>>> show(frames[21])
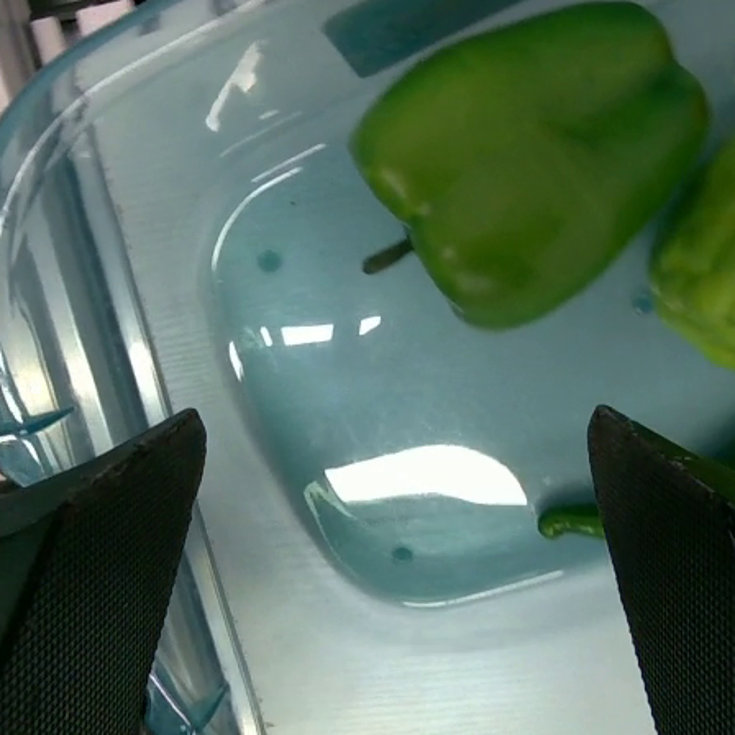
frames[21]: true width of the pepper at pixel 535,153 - 0.090 meters
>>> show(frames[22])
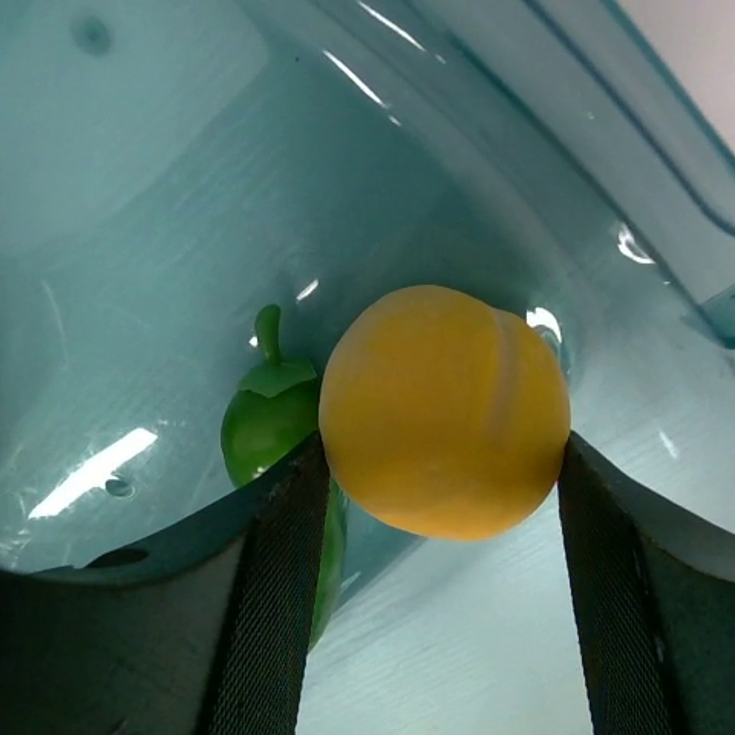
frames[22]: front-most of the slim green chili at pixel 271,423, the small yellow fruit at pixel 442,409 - the small yellow fruit
